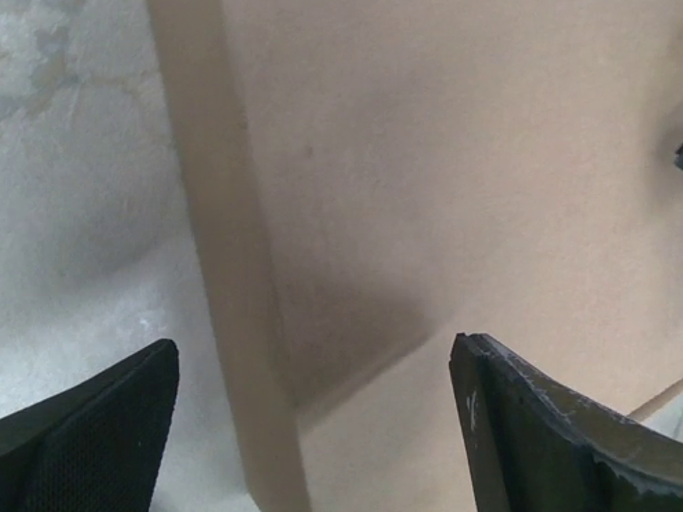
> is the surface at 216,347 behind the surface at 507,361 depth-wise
yes
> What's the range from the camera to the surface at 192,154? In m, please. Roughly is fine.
0.16
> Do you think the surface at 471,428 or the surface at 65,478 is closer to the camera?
surface at 65,478
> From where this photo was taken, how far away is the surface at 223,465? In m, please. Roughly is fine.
0.21
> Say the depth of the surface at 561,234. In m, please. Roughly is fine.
0.18
